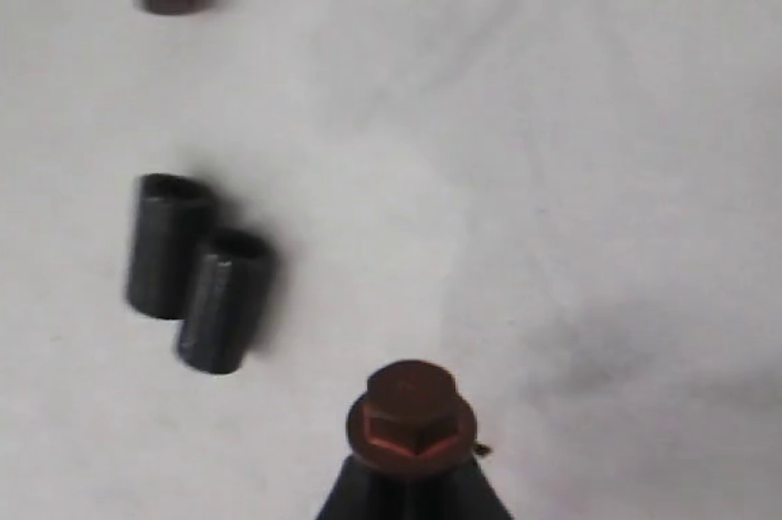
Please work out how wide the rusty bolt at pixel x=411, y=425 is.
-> 0.016 meters
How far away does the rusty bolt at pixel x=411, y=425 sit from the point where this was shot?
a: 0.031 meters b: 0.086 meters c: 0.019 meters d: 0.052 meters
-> b: 0.086 meters
